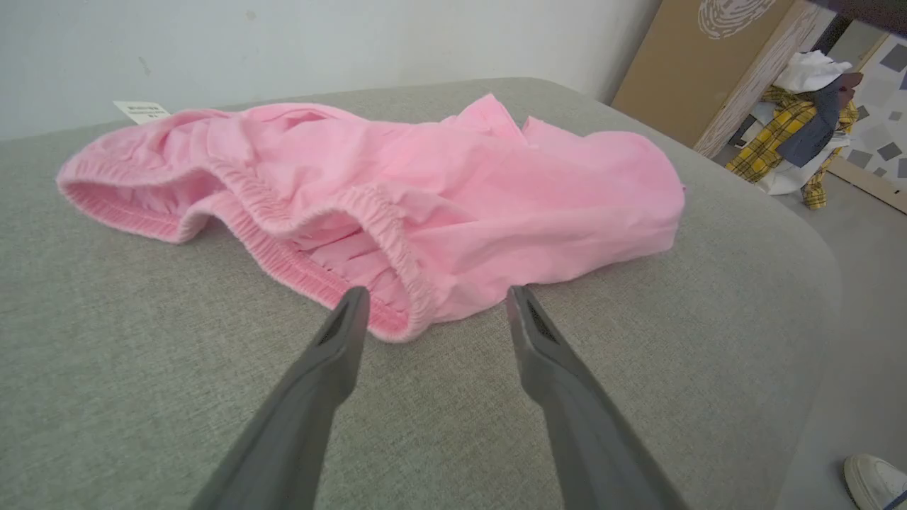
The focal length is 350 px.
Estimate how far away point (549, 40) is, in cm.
73.8
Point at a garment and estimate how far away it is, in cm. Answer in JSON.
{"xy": [470, 179], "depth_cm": 20.3}
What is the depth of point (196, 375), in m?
0.133
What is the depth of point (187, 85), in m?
0.416
